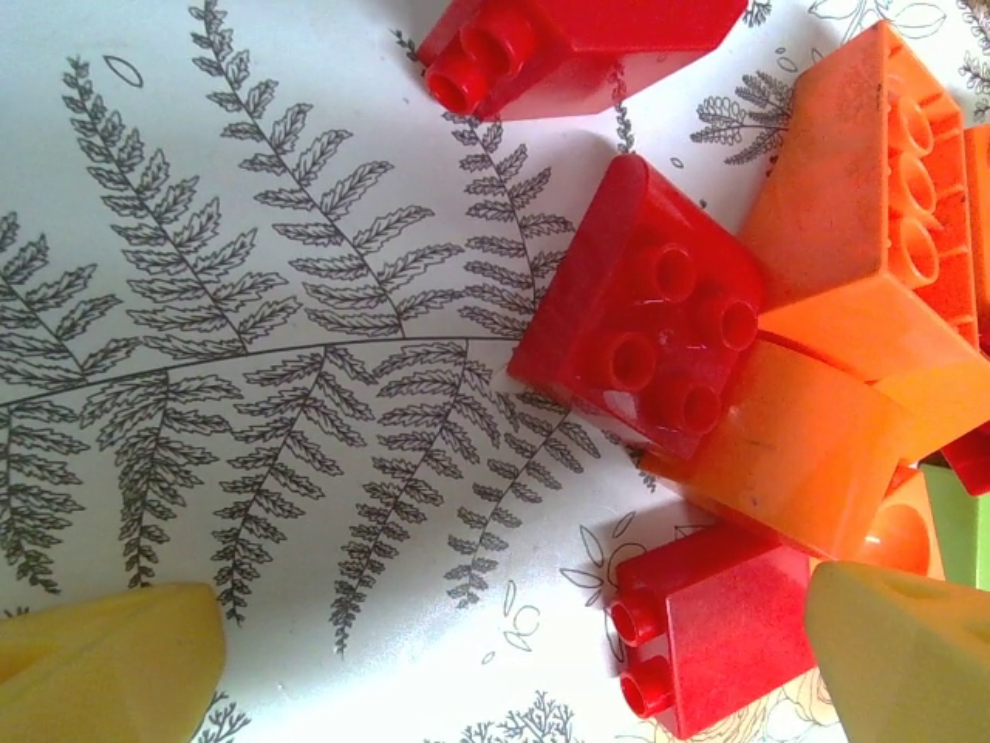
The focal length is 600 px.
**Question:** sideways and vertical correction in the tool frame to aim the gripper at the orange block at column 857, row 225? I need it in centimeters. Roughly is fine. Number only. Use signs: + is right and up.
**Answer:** (6, 5)

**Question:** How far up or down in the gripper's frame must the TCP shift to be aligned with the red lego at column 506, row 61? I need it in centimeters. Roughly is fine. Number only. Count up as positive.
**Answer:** 7

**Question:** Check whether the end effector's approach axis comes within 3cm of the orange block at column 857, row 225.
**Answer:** no

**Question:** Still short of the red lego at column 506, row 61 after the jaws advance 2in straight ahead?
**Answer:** no

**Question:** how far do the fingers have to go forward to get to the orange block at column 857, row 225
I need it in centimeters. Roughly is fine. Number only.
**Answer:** 3

